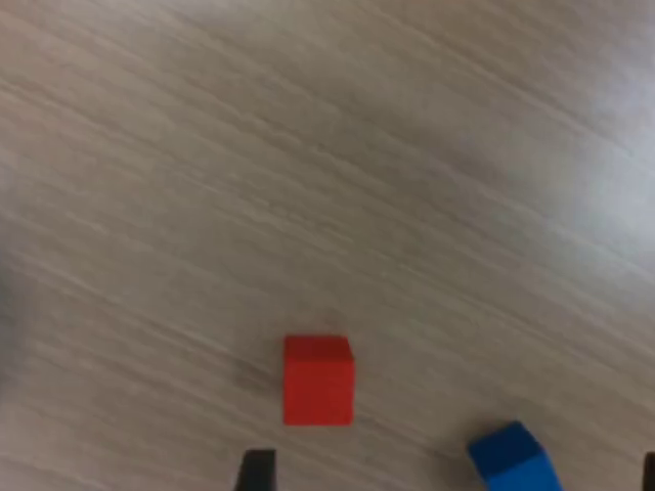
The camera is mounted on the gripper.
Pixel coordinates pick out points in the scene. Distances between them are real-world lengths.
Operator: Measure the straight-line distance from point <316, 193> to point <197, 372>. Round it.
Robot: 8 centimetres
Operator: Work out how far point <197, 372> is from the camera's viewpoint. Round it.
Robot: It's 24 centimetres away.
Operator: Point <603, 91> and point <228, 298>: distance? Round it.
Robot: Estimated: 16 centimetres.
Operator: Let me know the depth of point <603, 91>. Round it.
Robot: About 24 centimetres from the camera.
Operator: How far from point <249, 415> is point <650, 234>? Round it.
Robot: Somewhere around 18 centimetres.
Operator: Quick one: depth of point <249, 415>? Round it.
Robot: It's about 25 centimetres away.
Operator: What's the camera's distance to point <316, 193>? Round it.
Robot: It's about 24 centimetres away.
